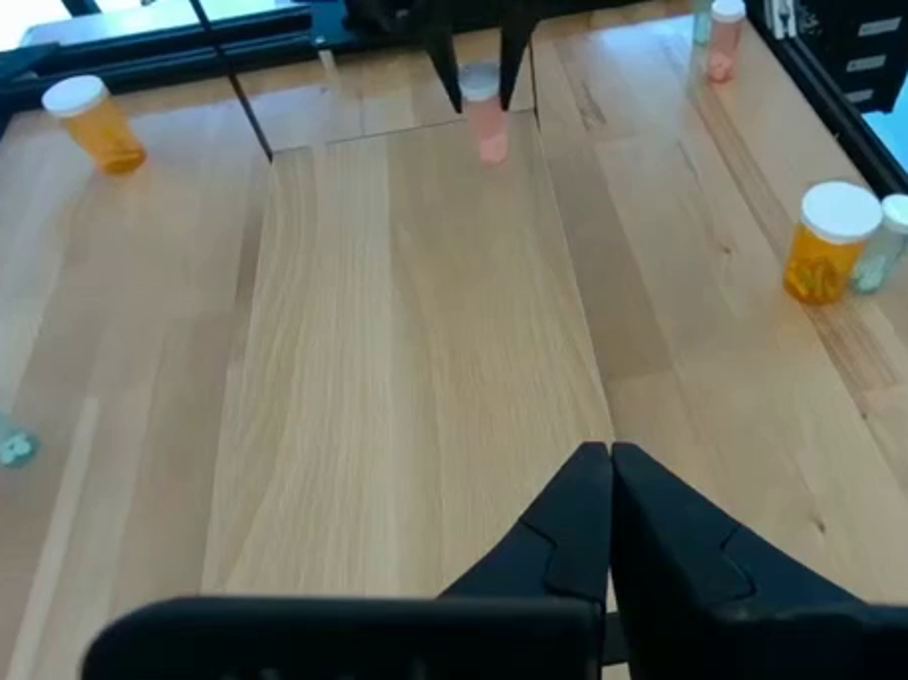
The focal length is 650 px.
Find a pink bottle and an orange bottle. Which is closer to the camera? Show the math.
Pink bottle: pixel (479, 76), depth ≈ 38.0 cm
Orange bottle: pixel (78, 102), depth ≈ 50.0 cm
Compare the depths: 38.0 < 50.0
Closer: pink bottle
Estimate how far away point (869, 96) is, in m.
0.789
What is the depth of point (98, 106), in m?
0.507
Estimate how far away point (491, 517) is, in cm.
30.4
